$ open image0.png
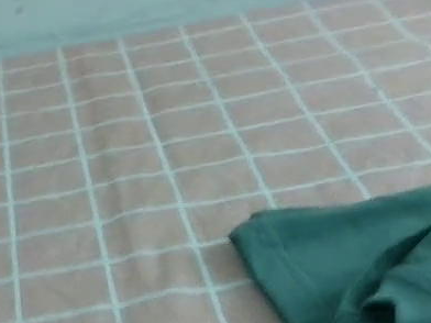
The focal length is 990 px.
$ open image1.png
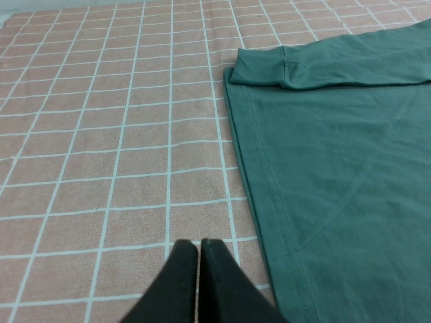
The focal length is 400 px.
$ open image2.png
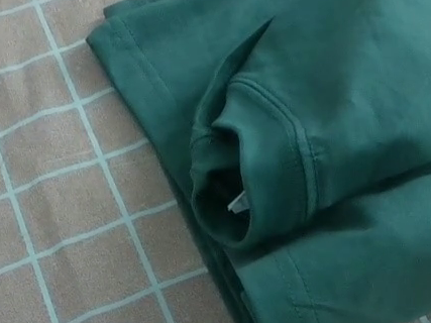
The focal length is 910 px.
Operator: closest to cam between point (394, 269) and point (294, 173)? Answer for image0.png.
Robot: Point (394, 269) sits closer.
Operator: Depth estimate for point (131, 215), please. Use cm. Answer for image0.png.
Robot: 54 cm or so.
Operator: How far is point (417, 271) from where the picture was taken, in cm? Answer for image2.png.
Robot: Its depth is about 34 cm.
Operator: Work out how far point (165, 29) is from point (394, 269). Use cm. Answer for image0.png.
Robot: Looks like 39 cm.
